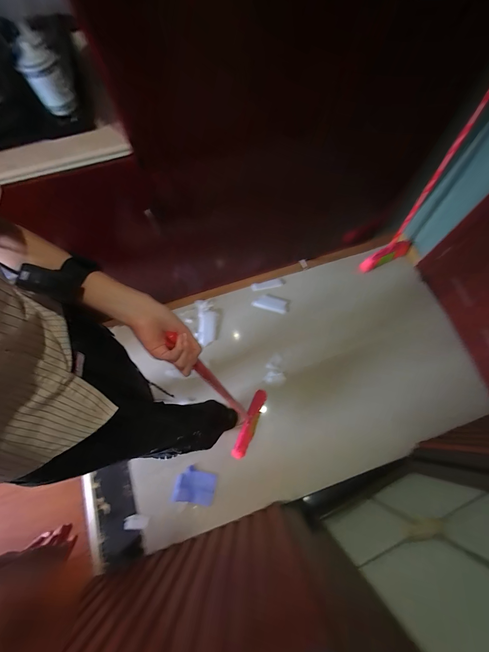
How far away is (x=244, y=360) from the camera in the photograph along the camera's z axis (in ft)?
4.816

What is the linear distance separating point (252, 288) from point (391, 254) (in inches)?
36.78

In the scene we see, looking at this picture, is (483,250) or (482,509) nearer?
(482,509)

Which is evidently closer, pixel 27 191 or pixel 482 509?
pixel 482 509

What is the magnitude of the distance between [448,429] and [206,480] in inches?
49.31

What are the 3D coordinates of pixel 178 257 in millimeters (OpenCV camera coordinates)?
(-363, -372, 1440)

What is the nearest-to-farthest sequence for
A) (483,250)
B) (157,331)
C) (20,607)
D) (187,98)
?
1. (157,331)
2. (187,98)
3. (20,607)
4. (483,250)

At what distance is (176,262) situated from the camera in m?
1.468

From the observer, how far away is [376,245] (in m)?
1.758

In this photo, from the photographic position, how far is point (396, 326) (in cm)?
141.9

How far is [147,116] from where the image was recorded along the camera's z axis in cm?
81.0

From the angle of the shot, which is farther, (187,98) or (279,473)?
(279,473)

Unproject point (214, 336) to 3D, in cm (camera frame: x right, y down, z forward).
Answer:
(-18.0, 6.8, 153.3)

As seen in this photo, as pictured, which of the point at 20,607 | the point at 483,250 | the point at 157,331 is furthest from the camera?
the point at 483,250

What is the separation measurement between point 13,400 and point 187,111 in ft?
2.622

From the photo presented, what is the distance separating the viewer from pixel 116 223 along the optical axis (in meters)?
1.318

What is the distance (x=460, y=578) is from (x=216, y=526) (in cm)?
92.5

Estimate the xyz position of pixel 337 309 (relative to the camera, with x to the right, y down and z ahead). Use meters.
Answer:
(0.542, -0.091, 1.490)

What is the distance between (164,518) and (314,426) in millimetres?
873

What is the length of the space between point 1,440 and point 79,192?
4.123 ft

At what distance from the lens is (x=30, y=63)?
64.1cm

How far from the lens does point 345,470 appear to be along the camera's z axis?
1266 millimetres

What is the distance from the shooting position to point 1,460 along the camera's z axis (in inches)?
11.87
